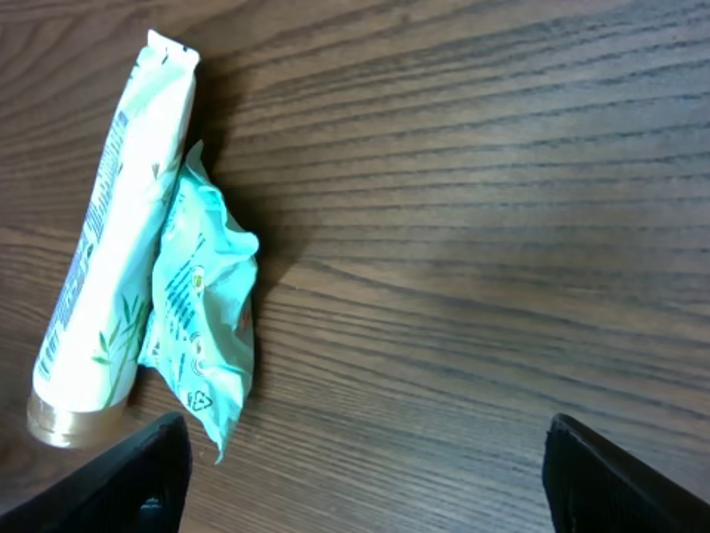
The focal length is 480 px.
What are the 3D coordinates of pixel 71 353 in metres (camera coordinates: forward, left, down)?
(0.231, 0.135, 0.041)

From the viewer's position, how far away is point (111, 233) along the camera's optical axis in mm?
216

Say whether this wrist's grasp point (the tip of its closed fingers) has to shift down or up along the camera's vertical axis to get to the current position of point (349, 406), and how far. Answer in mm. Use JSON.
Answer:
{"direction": "down", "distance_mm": 30}

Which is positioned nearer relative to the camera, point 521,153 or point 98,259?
point 521,153

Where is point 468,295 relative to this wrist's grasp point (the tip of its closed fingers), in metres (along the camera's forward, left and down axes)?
(0.097, -0.044, -0.023)

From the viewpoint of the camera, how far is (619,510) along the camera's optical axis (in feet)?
0.221

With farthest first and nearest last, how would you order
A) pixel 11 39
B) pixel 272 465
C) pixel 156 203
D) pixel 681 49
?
1. pixel 11 39
2. pixel 272 465
3. pixel 156 203
4. pixel 681 49

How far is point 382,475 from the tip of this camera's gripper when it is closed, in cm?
14.1

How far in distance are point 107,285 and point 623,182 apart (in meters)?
0.218

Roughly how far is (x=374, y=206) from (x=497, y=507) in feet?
0.448

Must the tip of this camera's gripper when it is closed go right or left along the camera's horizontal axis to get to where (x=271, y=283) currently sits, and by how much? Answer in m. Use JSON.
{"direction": "left", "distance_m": 0.042}

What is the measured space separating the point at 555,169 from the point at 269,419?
177 millimetres

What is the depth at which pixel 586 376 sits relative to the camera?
17.8 cm

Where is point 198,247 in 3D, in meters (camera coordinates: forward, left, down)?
(0.196, 0.063, -0.007)

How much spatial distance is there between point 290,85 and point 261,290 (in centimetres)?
9.6

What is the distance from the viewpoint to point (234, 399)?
221mm

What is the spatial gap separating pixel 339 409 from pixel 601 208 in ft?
0.464

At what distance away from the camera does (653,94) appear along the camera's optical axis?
0.511 feet

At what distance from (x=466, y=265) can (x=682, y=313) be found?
76 mm

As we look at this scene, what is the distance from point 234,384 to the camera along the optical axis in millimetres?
218

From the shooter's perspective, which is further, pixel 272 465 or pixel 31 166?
pixel 31 166

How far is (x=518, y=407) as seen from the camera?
0.190m

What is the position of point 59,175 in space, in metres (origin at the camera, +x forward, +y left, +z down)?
(0.284, 0.174, -0.054)

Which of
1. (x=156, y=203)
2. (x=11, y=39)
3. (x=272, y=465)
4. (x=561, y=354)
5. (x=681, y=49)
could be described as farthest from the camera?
(x=11, y=39)

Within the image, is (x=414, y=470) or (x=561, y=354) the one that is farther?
(x=414, y=470)

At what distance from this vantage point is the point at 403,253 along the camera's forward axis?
20.1 cm

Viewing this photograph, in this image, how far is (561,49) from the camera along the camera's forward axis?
0.165 metres
